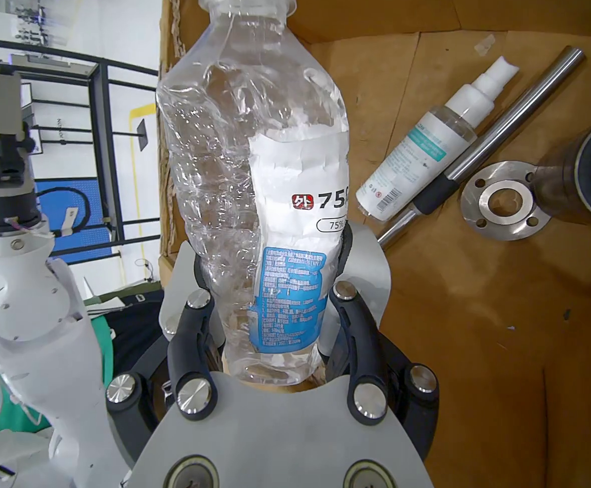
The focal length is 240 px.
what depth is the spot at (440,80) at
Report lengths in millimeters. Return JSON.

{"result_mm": 183}

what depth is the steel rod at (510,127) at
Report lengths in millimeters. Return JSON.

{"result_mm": 157}

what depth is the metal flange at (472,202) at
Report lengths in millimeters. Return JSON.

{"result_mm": 186}

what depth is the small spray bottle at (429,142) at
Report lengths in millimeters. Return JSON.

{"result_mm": 170}

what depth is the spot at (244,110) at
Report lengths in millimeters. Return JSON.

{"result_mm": 93}

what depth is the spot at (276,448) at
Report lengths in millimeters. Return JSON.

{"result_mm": 62}

